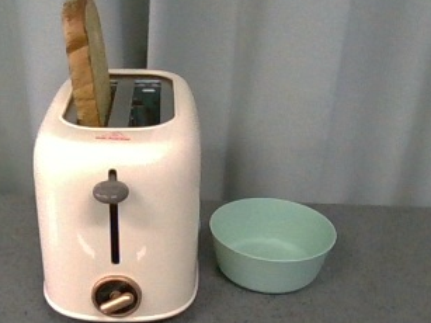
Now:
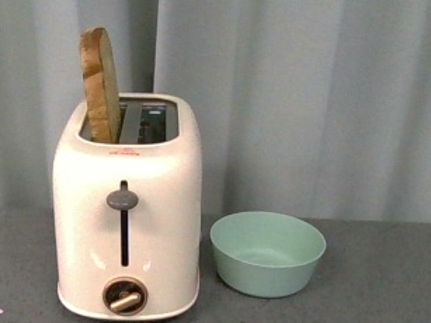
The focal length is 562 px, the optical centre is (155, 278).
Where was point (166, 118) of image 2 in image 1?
[160, 97]
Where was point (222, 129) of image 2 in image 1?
[222, 109]
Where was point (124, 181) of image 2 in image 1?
[112, 170]
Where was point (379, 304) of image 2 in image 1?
[394, 299]
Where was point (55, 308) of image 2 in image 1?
[41, 307]
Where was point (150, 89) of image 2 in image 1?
[144, 65]
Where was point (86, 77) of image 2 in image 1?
[70, 52]
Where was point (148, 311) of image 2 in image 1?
[141, 311]
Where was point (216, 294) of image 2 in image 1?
[217, 289]
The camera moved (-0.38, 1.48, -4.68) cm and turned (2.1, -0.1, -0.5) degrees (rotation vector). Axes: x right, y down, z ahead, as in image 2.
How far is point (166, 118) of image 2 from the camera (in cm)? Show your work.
In image 1: (160, 97)
Lens distortion: small
Corrected for the turn = (160, 97) rotated by (-2.1, 0.1, 0.5) degrees = (162, 120)
Shift in x = 162 - 166 = -4 px, too small to triangulate
Estimated depth: about 54.7 cm
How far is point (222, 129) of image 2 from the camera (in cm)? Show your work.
In image 1: (222, 109)
Lens distortion: small
Corrected for the turn = (222, 109) rotated by (-2.1, 0.1, 0.5) degrees = (224, 132)
Shift in y = 132 - 129 = 3 px, too small to triangulate
Estimated depth: about 70.8 cm
